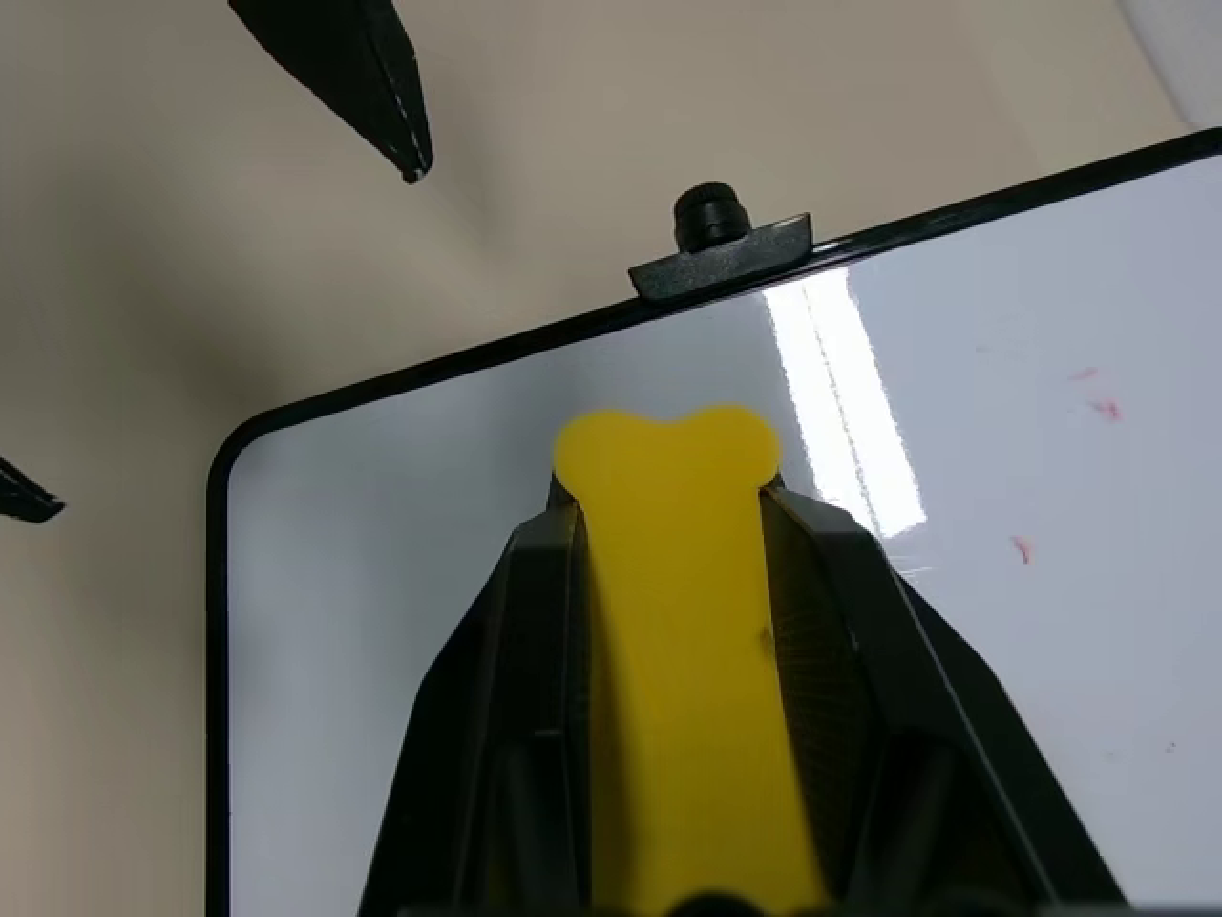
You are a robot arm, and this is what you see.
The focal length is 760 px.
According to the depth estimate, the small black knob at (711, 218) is 0.138 m from the camera.
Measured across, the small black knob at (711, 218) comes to 0.013 m.
